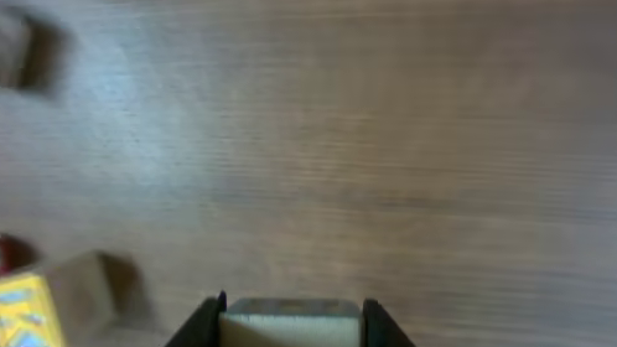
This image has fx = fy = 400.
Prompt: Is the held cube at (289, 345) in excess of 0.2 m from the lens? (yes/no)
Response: No.

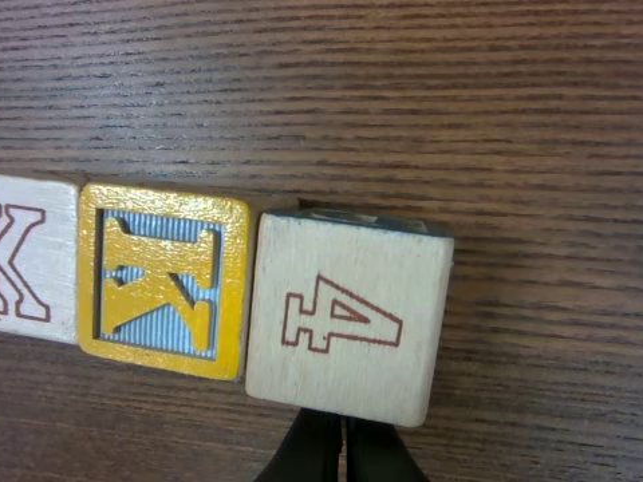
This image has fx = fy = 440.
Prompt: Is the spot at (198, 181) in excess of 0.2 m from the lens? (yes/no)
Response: No.

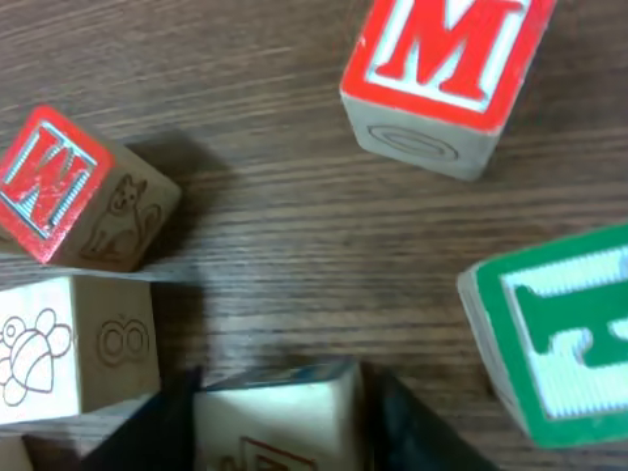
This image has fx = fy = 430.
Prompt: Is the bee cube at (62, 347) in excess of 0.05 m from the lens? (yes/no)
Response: Yes.

